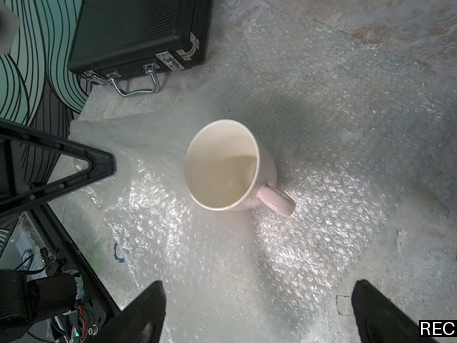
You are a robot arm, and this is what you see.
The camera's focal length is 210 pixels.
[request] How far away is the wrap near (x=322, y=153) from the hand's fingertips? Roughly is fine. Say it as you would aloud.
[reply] Twenty centimetres.
